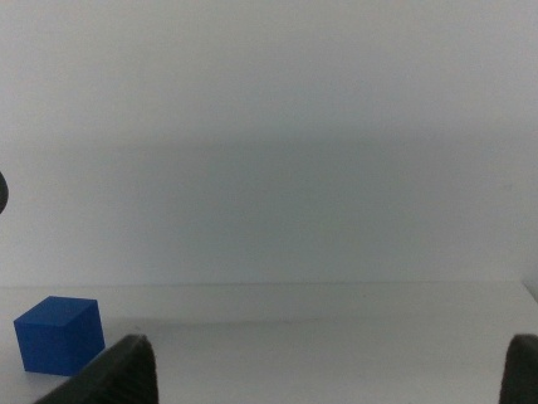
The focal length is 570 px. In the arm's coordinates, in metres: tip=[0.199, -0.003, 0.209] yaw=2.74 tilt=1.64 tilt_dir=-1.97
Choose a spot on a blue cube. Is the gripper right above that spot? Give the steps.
Blue cube: pixel (59, 334)
Spot straight below the gripper: below the picture
Error right in the picture ≈ -0.217 m
Error up in the picture ≈ 0.332 m
Picture right, in the arm's axes = (cos(yaw), sin(yaw)) = (cos(2.74), sin(2.74)) = (-0.920, 0.391)
Picture up, in the arm's axes = (-sin(yaw), cos(yaw)) = (-0.391, -0.920)
Move = error right × picture right + error up × picture up = -0.217 × (-0.920, 0.391) + 0.332 × (-0.391, -0.920) = (0.070, -0.390) m
New position = tip + move = (0.199, -0.003) + (0.070, -0.390) = (0.269, -0.393) m
Distance to move = √(0.070² + (-0.390)²) = 0.396 m
Lined up (within 0.02 m)? 0.396 ≥ 0.02, so no
